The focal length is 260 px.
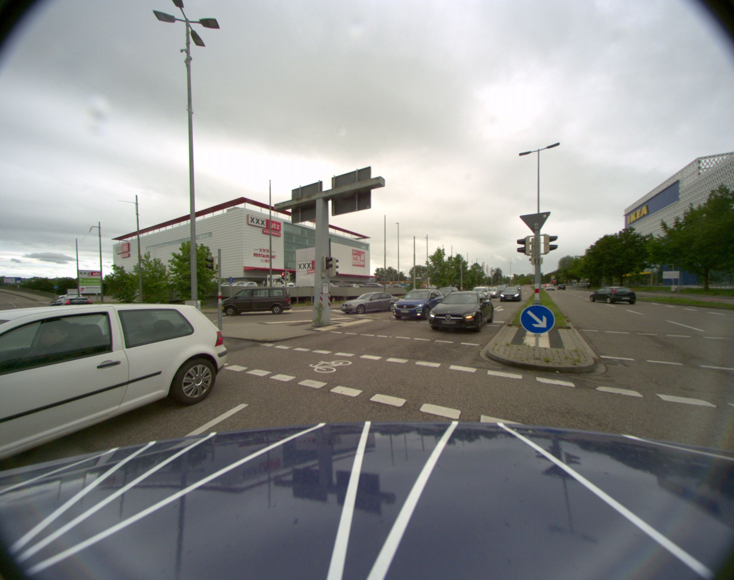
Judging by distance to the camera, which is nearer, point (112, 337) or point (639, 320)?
point (112, 337)

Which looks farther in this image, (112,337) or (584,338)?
(584,338)

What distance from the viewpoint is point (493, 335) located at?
9052 millimetres

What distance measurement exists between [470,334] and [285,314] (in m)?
14.3

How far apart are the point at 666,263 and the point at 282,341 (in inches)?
2754

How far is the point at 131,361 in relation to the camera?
2945mm

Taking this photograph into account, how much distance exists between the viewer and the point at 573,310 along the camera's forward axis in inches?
652

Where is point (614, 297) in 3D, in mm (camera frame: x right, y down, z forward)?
(20301, 408, 21221)

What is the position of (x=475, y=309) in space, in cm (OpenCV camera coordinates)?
(392, 59, 950)

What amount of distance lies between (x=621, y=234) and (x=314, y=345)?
84500mm

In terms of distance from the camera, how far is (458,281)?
69090 millimetres

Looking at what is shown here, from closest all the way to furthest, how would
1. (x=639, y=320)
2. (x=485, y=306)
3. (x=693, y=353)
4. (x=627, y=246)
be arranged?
(x=693, y=353) → (x=485, y=306) → (x=639, y=320) → (x=627, y=246)

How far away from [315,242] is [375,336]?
16.2 ft

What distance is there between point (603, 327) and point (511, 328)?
3.70 m

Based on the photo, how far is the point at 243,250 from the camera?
79341mm

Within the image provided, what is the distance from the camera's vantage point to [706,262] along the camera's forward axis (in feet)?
126

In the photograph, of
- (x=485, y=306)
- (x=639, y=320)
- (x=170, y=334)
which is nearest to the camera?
(x=170, y=334)

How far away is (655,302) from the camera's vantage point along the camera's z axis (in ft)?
75.0

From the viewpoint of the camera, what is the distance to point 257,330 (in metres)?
11.5

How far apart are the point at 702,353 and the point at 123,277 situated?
2425 inches

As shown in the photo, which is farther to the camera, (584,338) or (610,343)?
(584,338)

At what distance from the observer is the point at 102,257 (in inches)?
1401

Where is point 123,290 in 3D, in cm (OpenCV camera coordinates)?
(-4179, -33, 4399)
